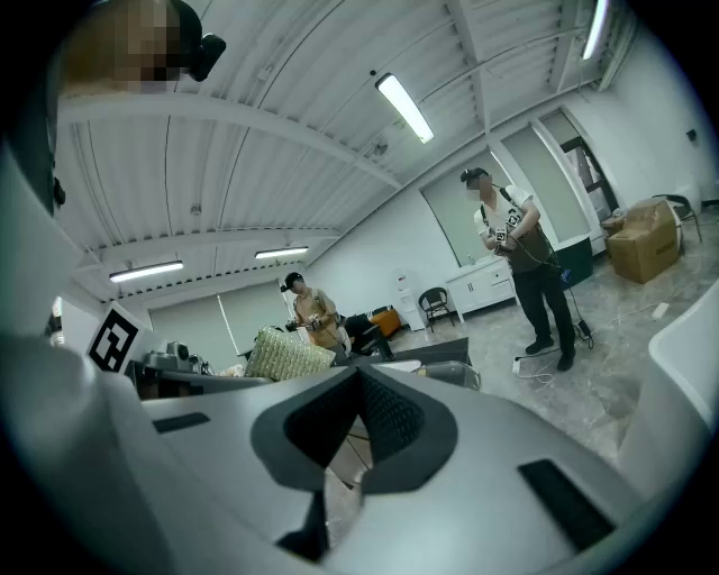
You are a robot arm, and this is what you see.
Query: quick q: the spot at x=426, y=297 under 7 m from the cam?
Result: Yes.
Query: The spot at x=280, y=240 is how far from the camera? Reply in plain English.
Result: In camera coordinates, the spot at x=280, y=240 has a depth of 3136 mm.
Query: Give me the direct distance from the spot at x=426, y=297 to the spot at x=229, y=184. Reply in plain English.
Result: The actual distance between the spot at x=426, y=297 and the spot at x=229, y=184 is close to 3569 mm.
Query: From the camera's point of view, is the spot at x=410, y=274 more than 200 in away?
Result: No.
